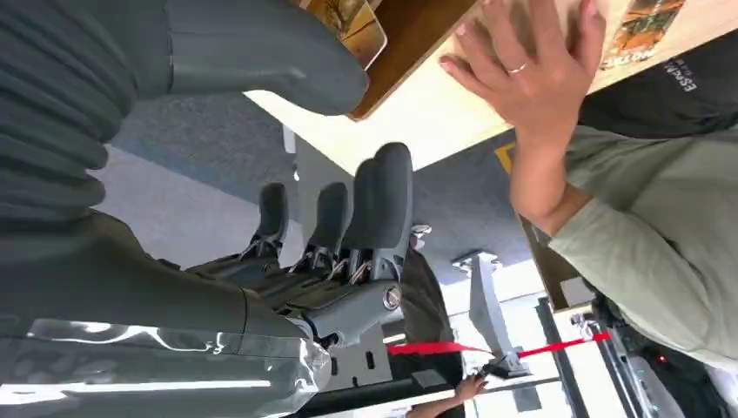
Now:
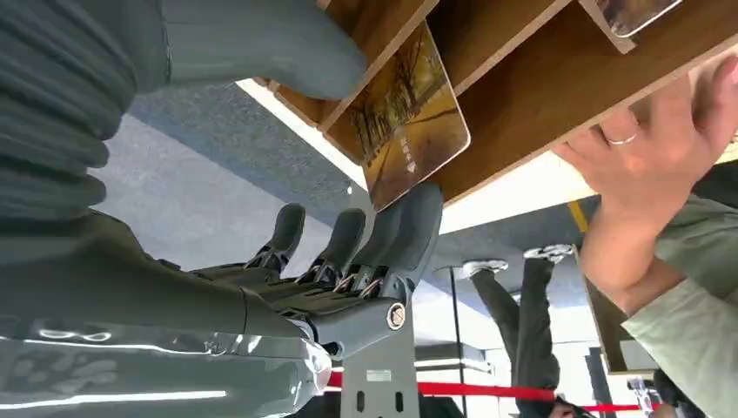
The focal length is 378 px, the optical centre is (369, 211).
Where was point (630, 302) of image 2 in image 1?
[553, 226]
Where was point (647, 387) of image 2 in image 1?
[587, 319]
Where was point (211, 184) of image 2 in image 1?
[151, 185]
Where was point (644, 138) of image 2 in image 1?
[534, 66]
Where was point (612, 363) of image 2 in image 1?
[555, 303]
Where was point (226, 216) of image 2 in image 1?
[171, 218]
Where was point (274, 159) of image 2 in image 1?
[215, 152]
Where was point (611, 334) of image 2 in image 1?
[553, 279]
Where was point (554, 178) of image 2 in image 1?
[474, 116]
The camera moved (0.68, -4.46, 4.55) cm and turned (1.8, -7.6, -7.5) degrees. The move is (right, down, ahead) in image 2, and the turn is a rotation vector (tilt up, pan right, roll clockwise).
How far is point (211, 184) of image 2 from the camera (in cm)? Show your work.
Same point in image 1: (151, 185)
Lens distortion: small
With the camera's turn undone = (151, 185) rotated by (-1.8, 7.6, 7.5) degrees = (218, 175)
Disparity in y = 175 - 184 = -9 px, too small to triangulate
Estimated depth ≈ 171.1 cm
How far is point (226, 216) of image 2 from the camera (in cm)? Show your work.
Same point in image 1: (171, 218)
Lens distortion: small
With the camera's turn undone = (171, 218) rotated by (-1.8, 7.6, 7.5) degrees = (231, 208)
Disparity in y = 208 - 216 = -8 px, too small to triangulate
Estimated depth ≈ 200.1 cm
